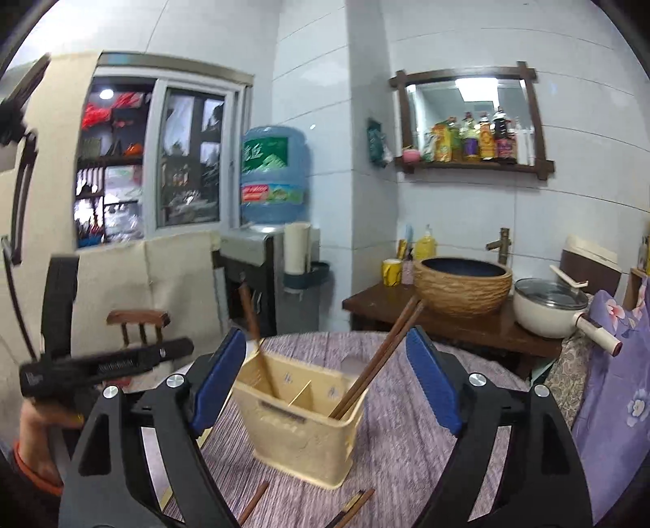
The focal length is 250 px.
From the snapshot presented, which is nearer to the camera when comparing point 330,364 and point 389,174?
point 330,364

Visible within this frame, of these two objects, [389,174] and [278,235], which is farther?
[389,174]

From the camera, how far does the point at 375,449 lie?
28.5 cm

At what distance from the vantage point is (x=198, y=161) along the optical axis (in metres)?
0.956

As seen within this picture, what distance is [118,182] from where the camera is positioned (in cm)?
75.4

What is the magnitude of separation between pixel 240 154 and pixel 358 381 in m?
1.121

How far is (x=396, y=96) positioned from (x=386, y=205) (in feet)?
2.015

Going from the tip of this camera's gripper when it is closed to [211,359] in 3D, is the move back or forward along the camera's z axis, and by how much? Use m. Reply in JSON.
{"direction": "back", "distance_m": 0.042}

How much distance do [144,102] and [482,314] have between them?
5.210 ft

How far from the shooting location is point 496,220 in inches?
35.23

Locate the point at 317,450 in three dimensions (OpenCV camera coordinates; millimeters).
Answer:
(-7, 192, 203)

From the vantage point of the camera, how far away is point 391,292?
0.997m

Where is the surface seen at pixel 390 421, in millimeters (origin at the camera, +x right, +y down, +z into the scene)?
(107, 259, 339)

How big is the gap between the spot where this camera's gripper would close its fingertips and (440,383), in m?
0.066

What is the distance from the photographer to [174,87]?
28.46 inches

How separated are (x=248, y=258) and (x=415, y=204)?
0.806 meters

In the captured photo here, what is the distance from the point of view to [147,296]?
787 millimetres

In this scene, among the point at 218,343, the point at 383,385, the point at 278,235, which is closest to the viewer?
the point at 383,385

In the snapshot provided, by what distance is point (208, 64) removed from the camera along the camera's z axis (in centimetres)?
78.0

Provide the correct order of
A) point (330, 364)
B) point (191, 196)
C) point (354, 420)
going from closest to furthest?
point (354, 420)
point (330, 364)
point (191, 196)

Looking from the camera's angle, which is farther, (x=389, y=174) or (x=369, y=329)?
(x=389, y=174)

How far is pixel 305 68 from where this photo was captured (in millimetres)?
915

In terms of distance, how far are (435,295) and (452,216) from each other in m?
0.491

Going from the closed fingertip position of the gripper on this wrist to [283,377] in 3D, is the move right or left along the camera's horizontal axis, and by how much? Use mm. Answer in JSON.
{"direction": "left", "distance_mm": 52}

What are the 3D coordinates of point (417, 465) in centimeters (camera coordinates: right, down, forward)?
(12.8, 28.1, 24.3)

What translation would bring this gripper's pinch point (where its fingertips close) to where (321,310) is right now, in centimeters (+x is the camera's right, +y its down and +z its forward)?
(-1.7, 17.3, 95.7)

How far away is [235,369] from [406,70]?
1.471 m
